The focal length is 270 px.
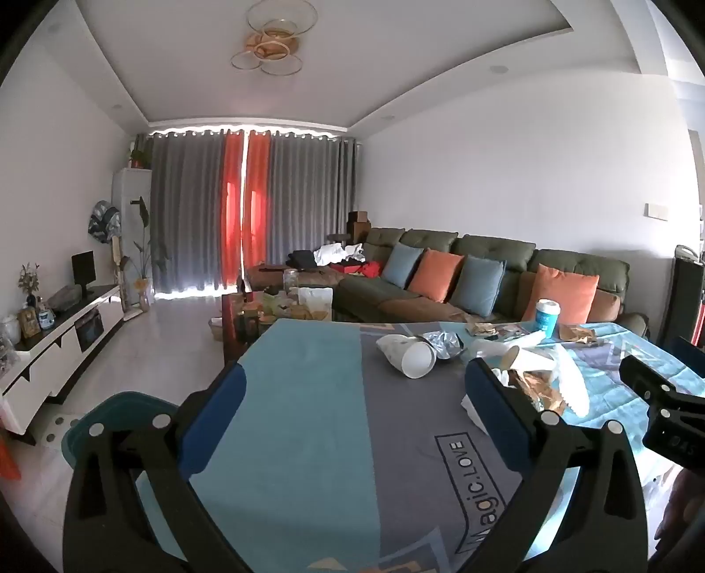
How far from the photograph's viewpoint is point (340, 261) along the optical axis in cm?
328.3

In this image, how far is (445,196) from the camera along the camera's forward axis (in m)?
2.565

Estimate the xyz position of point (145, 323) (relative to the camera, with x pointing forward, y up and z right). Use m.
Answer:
(2.248, -0.393, -2.241)

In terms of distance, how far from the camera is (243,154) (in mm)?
3313

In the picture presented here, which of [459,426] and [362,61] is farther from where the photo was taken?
[362,61]

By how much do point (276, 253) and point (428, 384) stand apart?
12.235 feet

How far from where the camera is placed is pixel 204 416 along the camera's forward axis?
0.067m

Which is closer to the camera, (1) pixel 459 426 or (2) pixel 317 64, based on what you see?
(1) pixel 459 426

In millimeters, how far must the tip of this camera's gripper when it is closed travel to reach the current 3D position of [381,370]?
258

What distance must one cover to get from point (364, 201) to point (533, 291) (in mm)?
3087

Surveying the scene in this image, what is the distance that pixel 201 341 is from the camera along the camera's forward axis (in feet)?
6.738

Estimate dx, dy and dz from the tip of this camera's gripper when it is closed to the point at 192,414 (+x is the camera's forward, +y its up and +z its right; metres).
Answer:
(-0.067, -0.004, -0.049)

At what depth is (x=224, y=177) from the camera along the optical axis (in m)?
3.268

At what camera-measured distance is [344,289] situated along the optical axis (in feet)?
8.203

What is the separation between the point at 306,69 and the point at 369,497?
289.5 centimetres

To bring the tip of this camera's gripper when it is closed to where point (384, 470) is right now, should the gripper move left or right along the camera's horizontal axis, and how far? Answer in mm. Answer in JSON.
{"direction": "right", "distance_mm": 25}

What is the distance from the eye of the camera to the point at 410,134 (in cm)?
298.0

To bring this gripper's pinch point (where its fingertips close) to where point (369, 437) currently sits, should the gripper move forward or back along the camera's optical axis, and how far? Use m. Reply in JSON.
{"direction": "forward", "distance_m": 0.107}

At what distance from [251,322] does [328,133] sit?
11.809 feet

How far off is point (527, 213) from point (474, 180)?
0.666 metres

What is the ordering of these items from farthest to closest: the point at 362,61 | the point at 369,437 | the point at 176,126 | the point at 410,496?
1. the point at 176,126
2. the point at 362,61
3. the point at 369,437
4. the point at 410,496

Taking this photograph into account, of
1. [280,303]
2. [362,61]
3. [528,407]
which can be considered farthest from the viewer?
[362,61]

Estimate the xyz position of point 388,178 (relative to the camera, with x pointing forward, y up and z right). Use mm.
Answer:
(3437, 1448, 446)

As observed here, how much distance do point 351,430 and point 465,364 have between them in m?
0.230

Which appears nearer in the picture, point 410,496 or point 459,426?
point 410,496

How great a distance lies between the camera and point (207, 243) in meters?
3.347

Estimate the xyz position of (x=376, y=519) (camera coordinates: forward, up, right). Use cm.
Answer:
(14.3, -17.0, 1.5)
